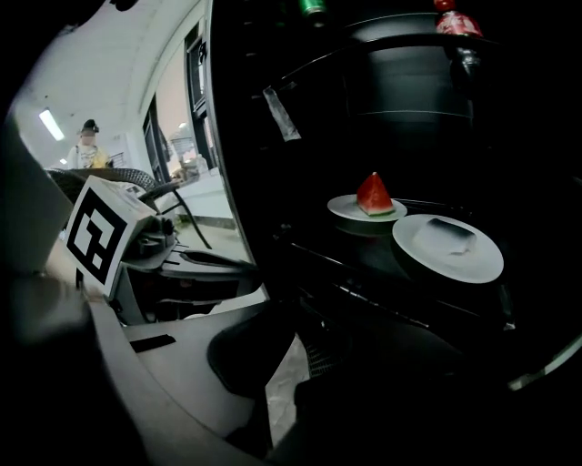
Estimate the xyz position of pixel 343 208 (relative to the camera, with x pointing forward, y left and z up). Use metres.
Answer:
(0.240, -0.081, 0.040)

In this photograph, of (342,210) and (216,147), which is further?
(342,210)

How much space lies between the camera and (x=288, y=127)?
140mm

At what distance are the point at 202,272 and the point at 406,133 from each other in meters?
0.381

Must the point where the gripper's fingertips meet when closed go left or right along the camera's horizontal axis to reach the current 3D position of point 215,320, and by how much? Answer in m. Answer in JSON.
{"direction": "left", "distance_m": 0.035}

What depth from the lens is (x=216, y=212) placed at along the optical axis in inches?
33.45

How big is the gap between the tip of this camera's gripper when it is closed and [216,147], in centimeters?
16.8

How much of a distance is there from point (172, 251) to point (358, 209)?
26.8 cm

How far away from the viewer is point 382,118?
20.6 cm

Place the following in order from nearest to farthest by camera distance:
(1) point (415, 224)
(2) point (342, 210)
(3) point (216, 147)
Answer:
(3) point (216, 147) → (1) point (415, 224) → (2) point (342, 210)

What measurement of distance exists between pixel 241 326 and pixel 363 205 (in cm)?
23.4

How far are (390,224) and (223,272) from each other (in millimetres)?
217

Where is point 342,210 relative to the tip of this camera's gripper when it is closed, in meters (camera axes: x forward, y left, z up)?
(0.124, -0.083, 0.088)

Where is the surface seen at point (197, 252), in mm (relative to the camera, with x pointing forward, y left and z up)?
(128, 108, -23)

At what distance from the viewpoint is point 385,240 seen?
0.173 meters

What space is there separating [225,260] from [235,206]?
0.214 feet

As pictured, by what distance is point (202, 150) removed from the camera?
103.1 centimetres

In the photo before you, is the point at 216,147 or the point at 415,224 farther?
the point at 415,224

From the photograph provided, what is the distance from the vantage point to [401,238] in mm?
140

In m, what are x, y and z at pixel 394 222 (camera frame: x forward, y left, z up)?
(0.180, -0.142, 0.013)

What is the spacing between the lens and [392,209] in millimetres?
199

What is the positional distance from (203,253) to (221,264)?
1.01 inches

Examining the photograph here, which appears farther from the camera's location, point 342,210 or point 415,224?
point 342,210

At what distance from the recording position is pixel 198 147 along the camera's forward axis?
39.40 inches

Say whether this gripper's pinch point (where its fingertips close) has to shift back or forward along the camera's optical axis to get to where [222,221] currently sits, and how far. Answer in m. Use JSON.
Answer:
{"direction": "forward", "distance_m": 0.765}

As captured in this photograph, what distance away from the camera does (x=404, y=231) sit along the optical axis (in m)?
0.149

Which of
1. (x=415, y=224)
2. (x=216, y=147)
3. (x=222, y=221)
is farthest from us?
(x=222, y=221)
